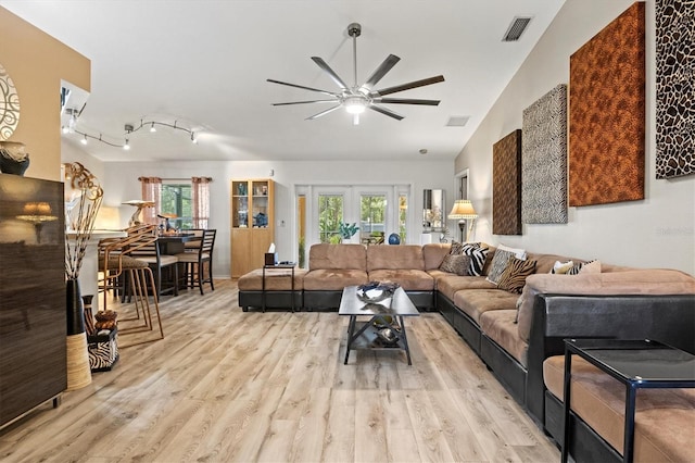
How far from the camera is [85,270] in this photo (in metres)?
3.07

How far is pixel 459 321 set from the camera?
11.6 feet

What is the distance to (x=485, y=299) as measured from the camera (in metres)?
3.18

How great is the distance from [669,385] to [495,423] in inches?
43.5

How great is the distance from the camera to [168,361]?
2.95 metres

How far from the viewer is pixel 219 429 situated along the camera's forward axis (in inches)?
77.0

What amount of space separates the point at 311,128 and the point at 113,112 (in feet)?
9.42

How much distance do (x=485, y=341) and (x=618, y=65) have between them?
87.0 inches

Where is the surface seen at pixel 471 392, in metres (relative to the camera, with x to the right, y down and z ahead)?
(0.83, 1.08, 2.40)

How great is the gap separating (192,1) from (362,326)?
128 inches

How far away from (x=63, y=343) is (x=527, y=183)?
436 centimetres

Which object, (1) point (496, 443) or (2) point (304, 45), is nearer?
(1) point (496, 443)

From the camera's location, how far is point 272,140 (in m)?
6.30

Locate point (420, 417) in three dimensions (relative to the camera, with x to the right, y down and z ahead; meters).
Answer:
(0.42, 1.08, 2.07)

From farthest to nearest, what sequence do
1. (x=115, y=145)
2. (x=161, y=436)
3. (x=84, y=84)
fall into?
(x=115, y=145) > (x=84, y=84) > (x=161, y=436)

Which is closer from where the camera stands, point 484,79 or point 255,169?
point 484,79

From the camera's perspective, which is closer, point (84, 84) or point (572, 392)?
point (572, 392)

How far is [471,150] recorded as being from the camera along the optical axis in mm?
6121

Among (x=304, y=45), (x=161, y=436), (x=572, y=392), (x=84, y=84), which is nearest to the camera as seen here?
(x=572, y=392)

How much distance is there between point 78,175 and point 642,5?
4.07 metres

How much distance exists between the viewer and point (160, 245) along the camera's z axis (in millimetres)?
5707

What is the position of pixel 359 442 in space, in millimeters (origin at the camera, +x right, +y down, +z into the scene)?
(64, 1078, 1830)

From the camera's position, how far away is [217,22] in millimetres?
3395
